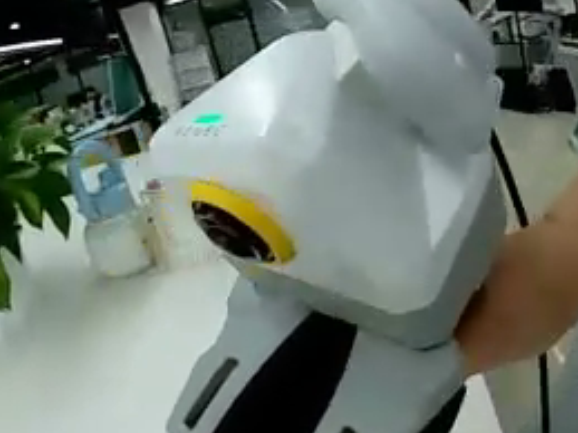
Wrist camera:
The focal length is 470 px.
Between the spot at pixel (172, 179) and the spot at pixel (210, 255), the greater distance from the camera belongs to the spot at pixel (210, 255).
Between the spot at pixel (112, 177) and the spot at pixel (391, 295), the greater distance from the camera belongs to the spot at pixel (112, 177).
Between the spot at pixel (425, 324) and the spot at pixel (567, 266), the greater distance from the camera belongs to the spot at pixel (567, 266).
